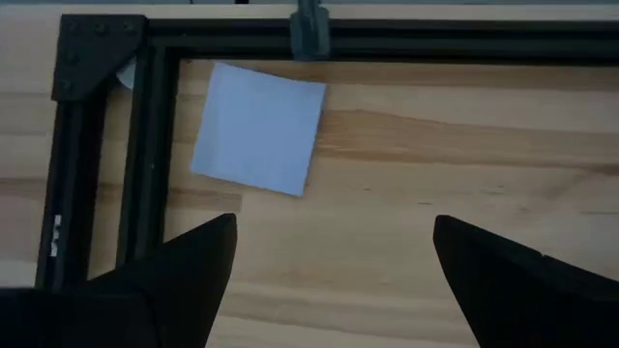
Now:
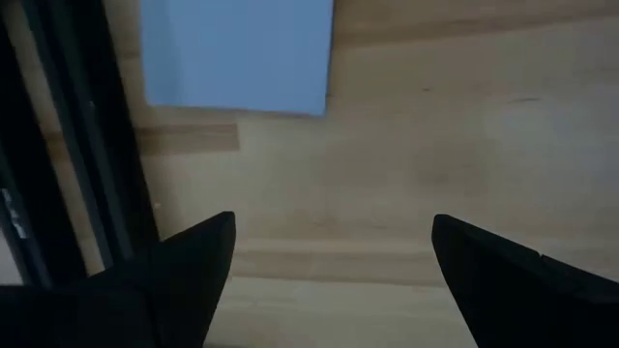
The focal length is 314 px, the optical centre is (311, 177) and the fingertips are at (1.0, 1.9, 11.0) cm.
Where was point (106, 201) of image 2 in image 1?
[135, 234]
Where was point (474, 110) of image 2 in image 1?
[398, 206]
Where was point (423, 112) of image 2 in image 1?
[366, 203]
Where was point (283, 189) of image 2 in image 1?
[266, 244]
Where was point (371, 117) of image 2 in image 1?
[333, 202]
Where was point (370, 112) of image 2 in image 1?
[333, 199]
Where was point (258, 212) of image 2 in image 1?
[244, 259]
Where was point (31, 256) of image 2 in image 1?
[52, 272]
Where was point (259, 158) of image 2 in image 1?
[252, 220]
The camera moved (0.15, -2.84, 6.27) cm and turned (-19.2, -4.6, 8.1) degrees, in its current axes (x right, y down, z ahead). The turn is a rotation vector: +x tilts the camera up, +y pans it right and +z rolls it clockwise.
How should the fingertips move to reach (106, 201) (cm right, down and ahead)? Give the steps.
In image 1: (135, 234)
Lens distortion: small
Without the rotation = (135, 234) rotated by (19.2, 4.6, -8.1) degrees = (171, 149)
Disparity in x = 171 - 106 = 65 px
Pixels from centre = 171 - 311 = -140 px
Depth = (focal length * move right - pixels from centre * move ahead) / disparity = (314 * 0.15 - (-140) * 6.27) / 65 = (47.1 - (-877.8)) / 65 = 924.9 / 65 = 14.2 cm
Right of the camera = (x - centre x) * depth / focal length = (106 - 311) * 14.2 / 314 = -9.3 cm
Down from the camera = (y - centre y) * depth / focal length = (201 - 177) * 14.2 / 314 = 1.1 cm
Offset = (right, down, depth) - fingertips = (-9.3, 1.1, 14.2) - (1.0, 1.9, 11.0) = (-10.3, -0.8, 3.2) cm
Would closing now pinch that exact spot? no
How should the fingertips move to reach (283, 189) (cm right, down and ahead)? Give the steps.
In image 1: (266, 244)
Lens distortion: small
Without the rotation = (266, 244) rotated by (19.2, 4.6, -8.1) degrees = (294, 142)
Disparity in y = 142 - 189 = -47 px
Pixels from centre = 142 - 177 = -35 px
Depth = (focal length * move down - pixels from centre * move ahead) / disparity = (314 * (-2.84) - (-35) * 6.27) / (-47) = (-891.76 - (-219.45)) / (-47) = -672.31 / (-47) = 14.3 cm
Right of the camera = (x - centre x) * depth / focal length = (283 - 311) * 14.3 / 314 = -1.3 cm
Down from the camera = (y - centre y) * depth / focal length = (189 - 177) * 14.3 / 314 = 0.5 cm
Offset = (right, down, depth) - fingertips = (-1.3, 0.5, 14.3) - (1.0, 1.9, 11.0) = (-2.3, -1.4, 3.3) cm
Would closing now pinch that exact spot? no
